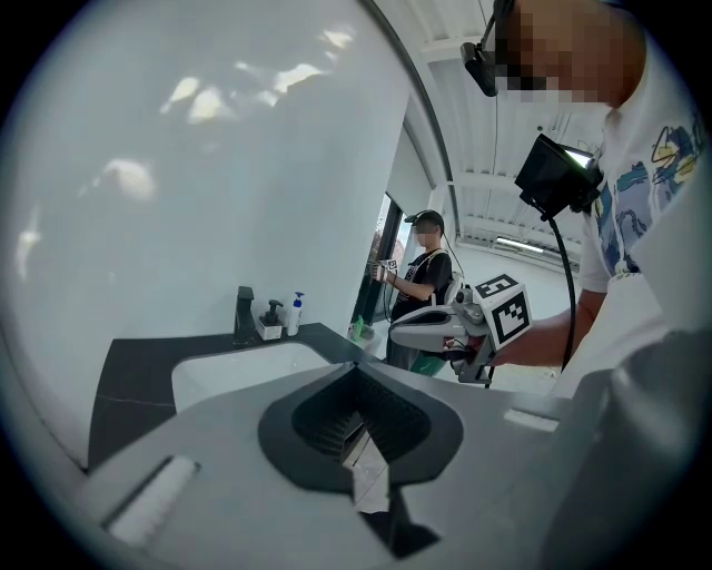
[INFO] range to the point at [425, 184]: 218.8cm
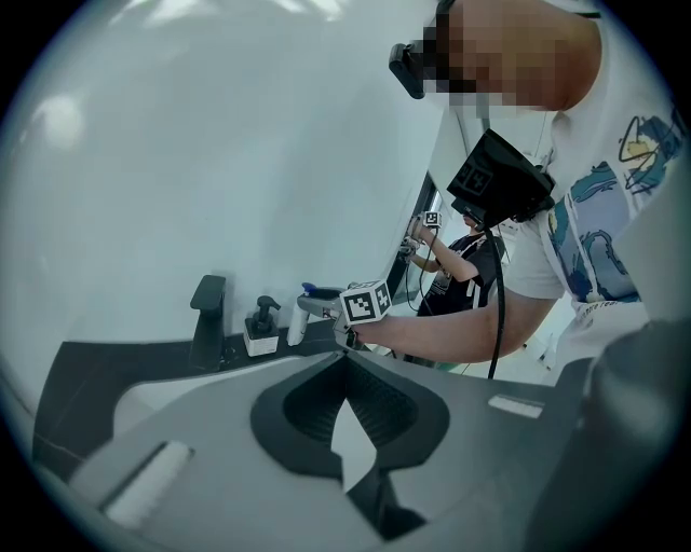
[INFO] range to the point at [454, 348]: 25.3cm
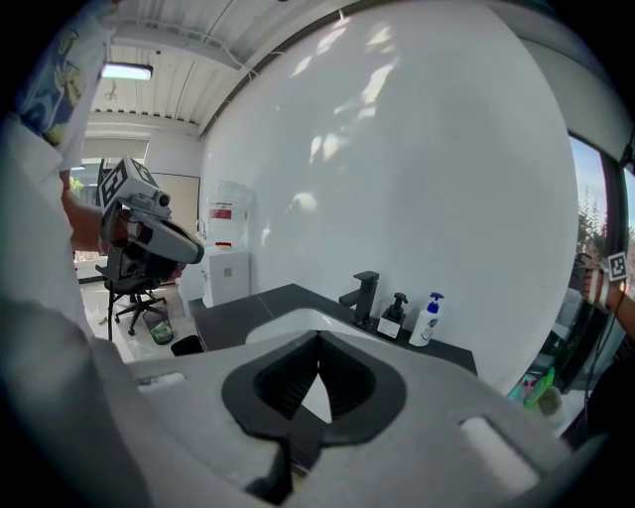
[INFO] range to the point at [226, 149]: 127.8cm
